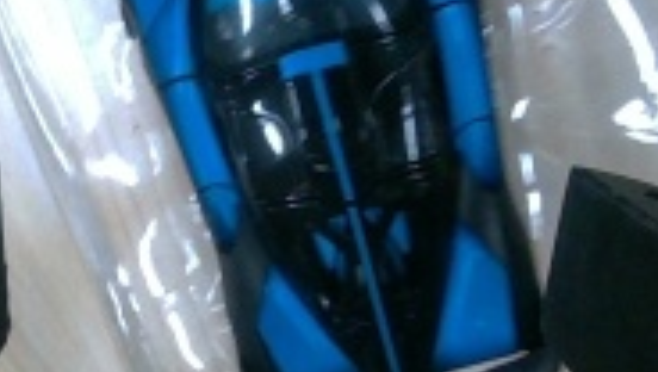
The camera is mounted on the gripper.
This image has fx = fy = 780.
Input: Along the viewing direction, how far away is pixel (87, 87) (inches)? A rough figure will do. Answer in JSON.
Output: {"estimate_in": 7}
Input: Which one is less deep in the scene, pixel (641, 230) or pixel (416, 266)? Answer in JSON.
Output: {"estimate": "pixel (641, 230)"}
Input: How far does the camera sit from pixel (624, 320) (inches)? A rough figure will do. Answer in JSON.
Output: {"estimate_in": 4}
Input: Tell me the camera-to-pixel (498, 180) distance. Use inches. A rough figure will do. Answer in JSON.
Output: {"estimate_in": 7}
